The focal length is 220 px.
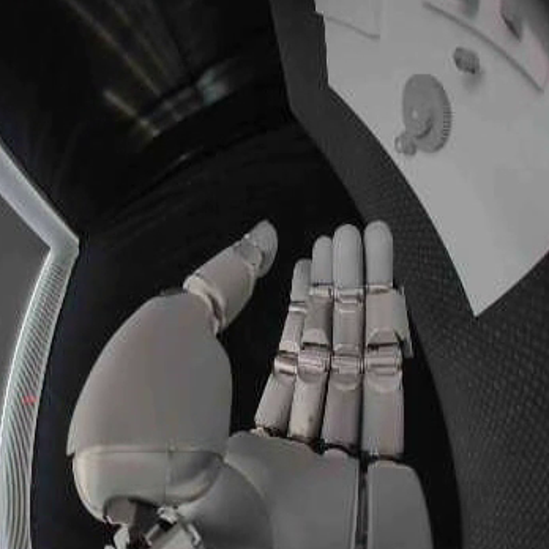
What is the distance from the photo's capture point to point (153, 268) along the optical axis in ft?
3.46

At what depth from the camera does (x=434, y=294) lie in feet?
0.76

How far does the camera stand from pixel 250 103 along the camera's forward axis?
115.5 centimetres

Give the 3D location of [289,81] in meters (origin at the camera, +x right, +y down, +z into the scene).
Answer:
(0.057, -0.456, 0.552)

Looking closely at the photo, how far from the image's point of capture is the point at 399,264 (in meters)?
0.31

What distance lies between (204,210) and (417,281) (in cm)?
109.4

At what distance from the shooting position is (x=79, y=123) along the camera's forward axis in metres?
0.80

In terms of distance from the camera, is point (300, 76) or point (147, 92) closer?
point (300, 76)

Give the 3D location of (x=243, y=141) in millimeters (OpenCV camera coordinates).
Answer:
(-183, -706, 1322)

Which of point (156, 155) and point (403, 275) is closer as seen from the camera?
point (403, 275)

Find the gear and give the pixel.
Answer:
[426, 100]

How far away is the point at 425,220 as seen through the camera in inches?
8.72

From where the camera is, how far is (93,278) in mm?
1164

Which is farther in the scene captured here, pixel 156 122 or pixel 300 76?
pixel 156 122

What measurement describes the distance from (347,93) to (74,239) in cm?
197.9

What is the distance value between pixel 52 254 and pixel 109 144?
81.9 centimetres

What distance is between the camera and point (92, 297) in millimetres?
1096

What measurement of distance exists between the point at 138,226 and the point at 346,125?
1.36m

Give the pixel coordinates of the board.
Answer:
(510, 201)
